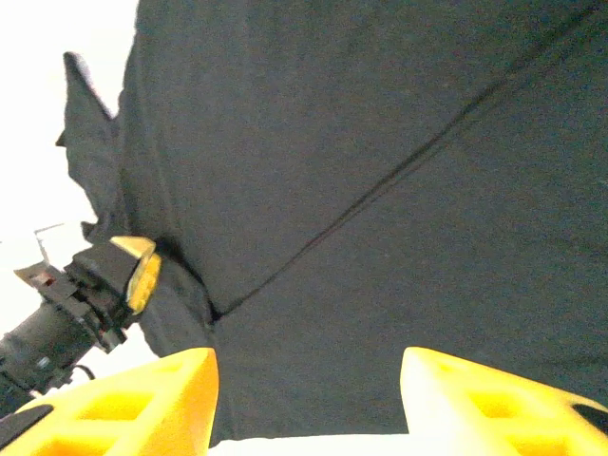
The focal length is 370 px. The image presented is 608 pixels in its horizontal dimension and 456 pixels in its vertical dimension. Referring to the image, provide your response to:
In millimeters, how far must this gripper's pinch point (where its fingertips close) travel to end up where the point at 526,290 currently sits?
125

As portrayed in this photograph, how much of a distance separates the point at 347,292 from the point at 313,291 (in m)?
0.032

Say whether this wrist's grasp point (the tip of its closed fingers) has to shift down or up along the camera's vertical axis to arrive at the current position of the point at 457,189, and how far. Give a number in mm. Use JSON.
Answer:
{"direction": "up", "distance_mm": 52}

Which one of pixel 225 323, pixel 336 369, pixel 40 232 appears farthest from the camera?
pixel 40 232

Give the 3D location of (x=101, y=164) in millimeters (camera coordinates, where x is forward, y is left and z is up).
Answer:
(488, 274, 79)

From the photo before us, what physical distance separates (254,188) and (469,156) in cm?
16.2

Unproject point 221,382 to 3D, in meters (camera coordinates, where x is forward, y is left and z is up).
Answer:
(0.456, 0.106, -0.194)

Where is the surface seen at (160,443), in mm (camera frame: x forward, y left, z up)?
(60, 24, -36)

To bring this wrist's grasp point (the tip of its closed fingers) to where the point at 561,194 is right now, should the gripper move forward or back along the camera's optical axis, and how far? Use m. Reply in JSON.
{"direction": "forward", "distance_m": 0.053}

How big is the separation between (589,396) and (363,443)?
182 millimetres

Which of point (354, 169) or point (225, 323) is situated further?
point (225, 323)

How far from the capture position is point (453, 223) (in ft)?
0.598

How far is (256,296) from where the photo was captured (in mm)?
330

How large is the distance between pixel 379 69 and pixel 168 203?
28.0 cm

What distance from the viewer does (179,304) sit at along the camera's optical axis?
462 mm

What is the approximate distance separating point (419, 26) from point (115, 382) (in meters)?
0.172

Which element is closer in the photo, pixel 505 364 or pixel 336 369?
pixel 505 364

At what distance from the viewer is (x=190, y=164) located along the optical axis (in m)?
0.334

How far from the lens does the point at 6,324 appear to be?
67.7 centimetres

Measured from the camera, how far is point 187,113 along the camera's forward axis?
309mm

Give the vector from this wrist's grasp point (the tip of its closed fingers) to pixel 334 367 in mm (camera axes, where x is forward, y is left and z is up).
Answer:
(194, -21, -75)

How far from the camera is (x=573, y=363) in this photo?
165 millimetres

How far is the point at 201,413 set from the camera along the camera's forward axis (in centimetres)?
8.1

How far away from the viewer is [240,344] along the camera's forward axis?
384 mm

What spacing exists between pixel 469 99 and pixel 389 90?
39 mm

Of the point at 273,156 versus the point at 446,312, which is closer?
the point at 446,312

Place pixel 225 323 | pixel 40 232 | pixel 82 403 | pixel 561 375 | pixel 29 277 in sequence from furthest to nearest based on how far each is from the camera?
pixel 40 232 → pixel 225 323 → pixel 29 277 → pixel 561 375 → pixel 82 403
